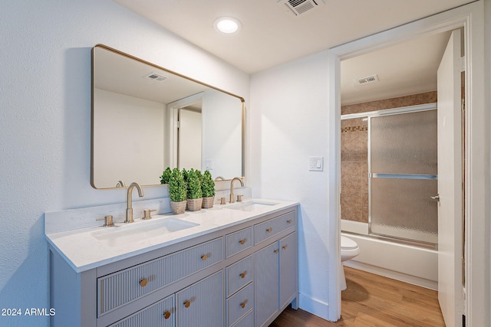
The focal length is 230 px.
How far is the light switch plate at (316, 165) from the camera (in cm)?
192.8
